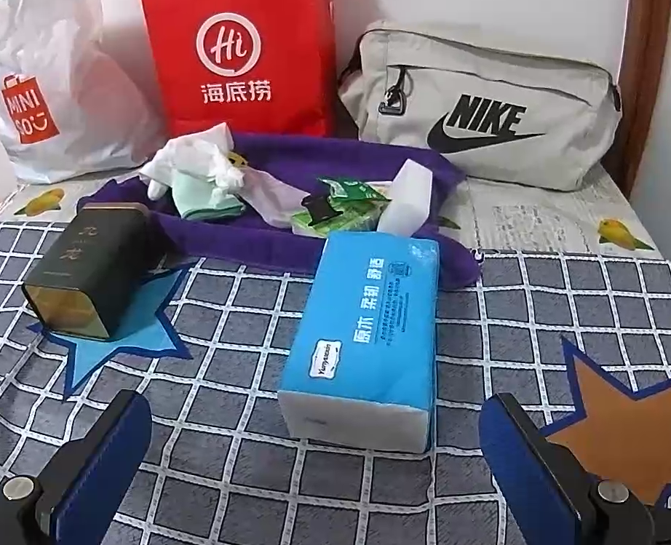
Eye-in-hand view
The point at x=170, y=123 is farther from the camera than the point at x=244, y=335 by 233 millimetres.
